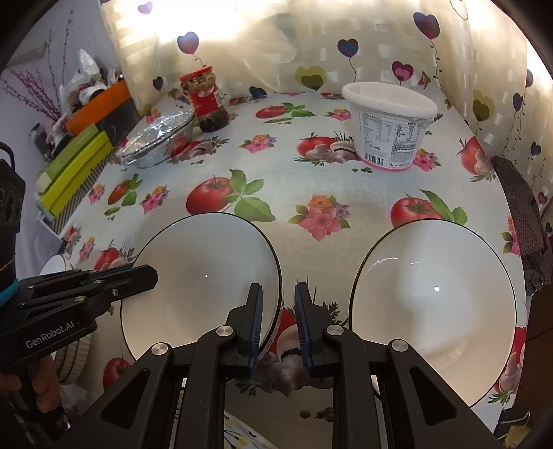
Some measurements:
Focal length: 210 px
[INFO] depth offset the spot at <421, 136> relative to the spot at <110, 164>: -8.0 inches
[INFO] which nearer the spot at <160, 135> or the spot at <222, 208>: the spot at <222, 208>
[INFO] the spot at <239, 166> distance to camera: 11.2 inches
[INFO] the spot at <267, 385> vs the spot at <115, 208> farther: the spot at <115, 208>
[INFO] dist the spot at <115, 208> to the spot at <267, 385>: 14.7 inches
